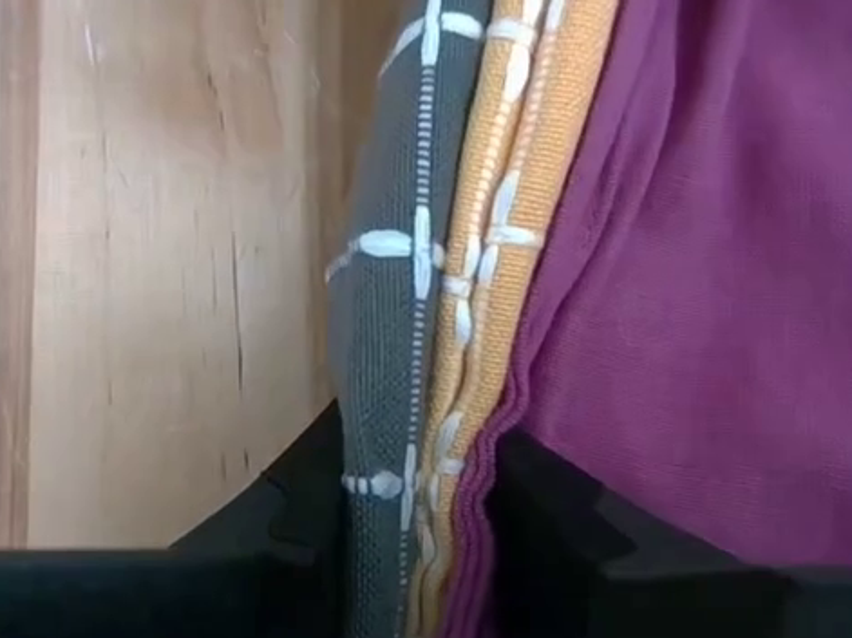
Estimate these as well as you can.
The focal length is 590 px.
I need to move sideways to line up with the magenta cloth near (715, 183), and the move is 7.3 cm right.
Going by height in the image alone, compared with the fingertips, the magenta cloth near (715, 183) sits higher.
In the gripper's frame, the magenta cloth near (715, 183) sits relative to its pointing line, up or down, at 4.0 cm up.
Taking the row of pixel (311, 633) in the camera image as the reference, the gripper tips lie above it.
